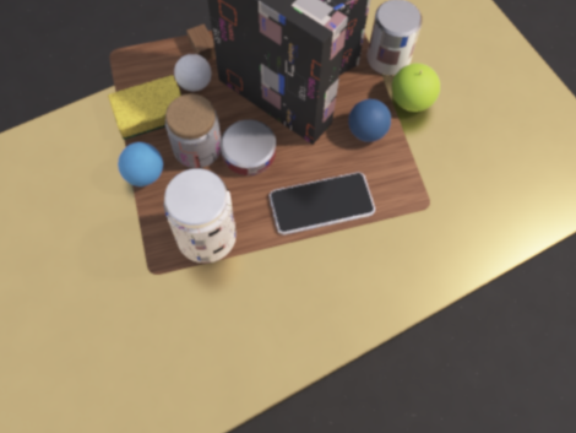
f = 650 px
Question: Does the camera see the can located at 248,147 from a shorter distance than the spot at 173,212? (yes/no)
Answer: no

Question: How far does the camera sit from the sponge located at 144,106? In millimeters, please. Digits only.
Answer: 1010

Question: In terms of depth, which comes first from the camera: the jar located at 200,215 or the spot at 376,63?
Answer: jar located at 200,215

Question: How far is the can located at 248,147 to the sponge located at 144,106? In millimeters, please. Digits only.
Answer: 180

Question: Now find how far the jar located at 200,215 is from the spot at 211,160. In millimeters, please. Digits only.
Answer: 194

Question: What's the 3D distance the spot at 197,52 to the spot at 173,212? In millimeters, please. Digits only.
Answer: 356

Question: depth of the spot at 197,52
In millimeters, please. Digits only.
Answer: 1058

